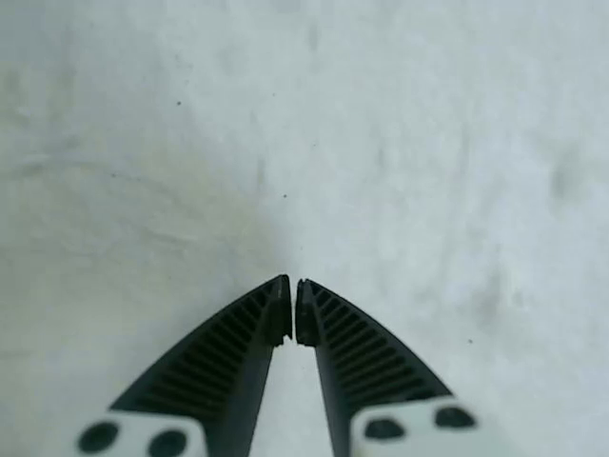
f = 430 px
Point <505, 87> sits 13.5 cm from the camera.
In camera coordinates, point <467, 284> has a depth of 14.1 cm.
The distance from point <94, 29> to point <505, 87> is 12.4 cm.
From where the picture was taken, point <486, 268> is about 14.1 cm away.
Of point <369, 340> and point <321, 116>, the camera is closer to point <369, 340>.
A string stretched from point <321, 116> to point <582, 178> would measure 8.8 cm.
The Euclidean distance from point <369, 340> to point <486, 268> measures 6.0 cm.
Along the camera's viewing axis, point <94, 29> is 12.3 cm out.
